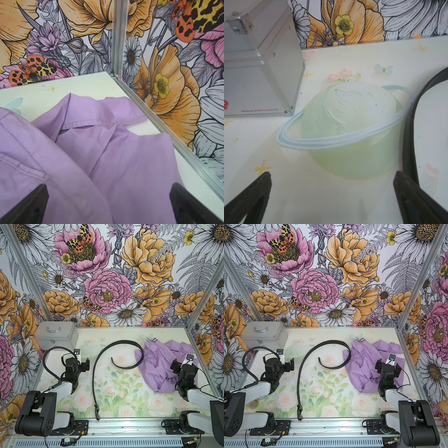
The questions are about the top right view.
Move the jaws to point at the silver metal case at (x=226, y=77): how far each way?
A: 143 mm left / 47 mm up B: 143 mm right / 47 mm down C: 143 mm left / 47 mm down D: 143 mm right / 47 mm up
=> A
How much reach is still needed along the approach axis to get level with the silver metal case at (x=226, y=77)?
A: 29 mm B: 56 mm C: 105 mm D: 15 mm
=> C
